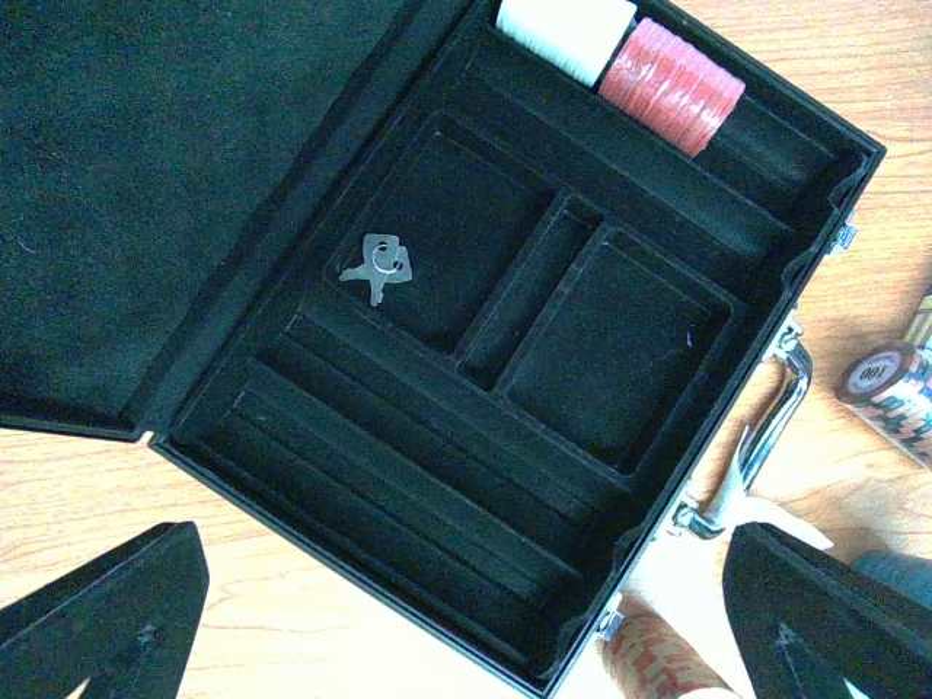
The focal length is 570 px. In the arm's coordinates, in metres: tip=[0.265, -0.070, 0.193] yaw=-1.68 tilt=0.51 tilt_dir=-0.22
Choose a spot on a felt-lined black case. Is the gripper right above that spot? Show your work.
Felt-lined black case: pixel (476, 443)
Going straight down, the gripper lands at: (444, 456)
Gap right in the picture ≈ 0.014 m
Gap up in the picture ≈ 0.006 m
Picture right, in the arm's axes = (cos(yaw), sin(yaw)) = (cos(-1.68), sin(-1.68)) = (-0.109, -0.994)
Picture up, in the arm's axes = (-sin(yaw), cos(yaw)) = (0.994, -0.109)
Move = gap right × picture right + gap up × picture up = 0.014 × (-0.109, -0.994) + 0.006 × (0.994, -0.109) = (0.004, -0.015) m
Target = tip + move = (0.265, -0.070) + (0.004, -0.015) = (0.269, -0.085) m
Distance to move = √(0.004² + (-0.015)²) = 0.016 m
Lined up (within 0.02 m)? 0.016 < 0.02, so yes
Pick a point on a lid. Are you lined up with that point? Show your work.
Lid: pixel (160, 153)
Going straight down, the gripper lands at: (444, 456)
Gap right in the picture ≈ -0.096 m
Gap up in the picture ≈ 0.107 m
Picture right, in the arm's axes = (cos(yaw), sin(yaw)) = (cos(-1.68), sin(-1.68)) = (-0.109, -0.994)
Picture up, in the arm's axes = (-sin(yaw), cos(yaw)) = (0.994, -0.109)
Move = gap right × picture right + gap up × picture up = -0.096 × (-0.109, -0.994) + 0.107 × (0.994, -0.109) = (0.117, 0.084) m
Target = tip + move = (0.265, -0.070) + (0.117, 0.084) = (0.382, 0.014) m
Distance to move = √(0.117² + 0.084²) = 0.144 m
Lined up (within 0.02 m)? 0.144 ≥ 0.02, so no
